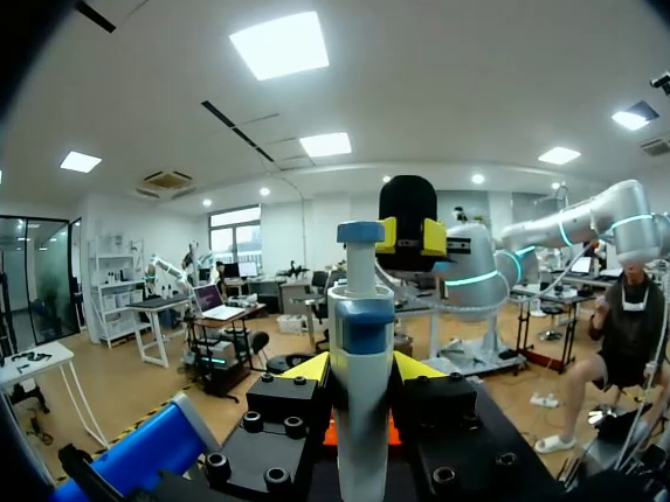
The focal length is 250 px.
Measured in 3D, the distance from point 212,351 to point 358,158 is 3.29 m.
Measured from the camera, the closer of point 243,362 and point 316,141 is point 243,362.
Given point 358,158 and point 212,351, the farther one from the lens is point 358,158.
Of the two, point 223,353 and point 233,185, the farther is point 233,185.
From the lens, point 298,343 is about 3.20 m away.
